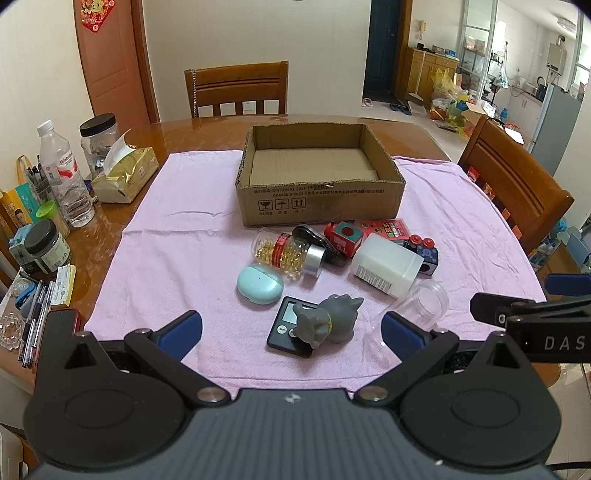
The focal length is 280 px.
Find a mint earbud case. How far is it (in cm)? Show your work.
Location: (259, 284)
Edges: (238, 276), (282, 291)
Size in the image = √((282 − 238)² + (291 − 276)²) = 46 px
Real size ≈ 5.9 cm
Distance from the camera = focal length × real size / size in the image = 280 × 5.9 / 46 = 35.9 cm
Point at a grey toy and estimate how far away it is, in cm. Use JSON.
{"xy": [329, 319], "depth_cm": 27.0}
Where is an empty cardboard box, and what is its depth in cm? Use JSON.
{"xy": [318, 205], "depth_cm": 40.4}
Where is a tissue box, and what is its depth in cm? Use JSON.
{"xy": [126, 175], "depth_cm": 45.2}
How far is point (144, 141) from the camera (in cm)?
67.0
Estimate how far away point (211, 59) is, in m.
1.756
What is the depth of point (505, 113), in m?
3.129
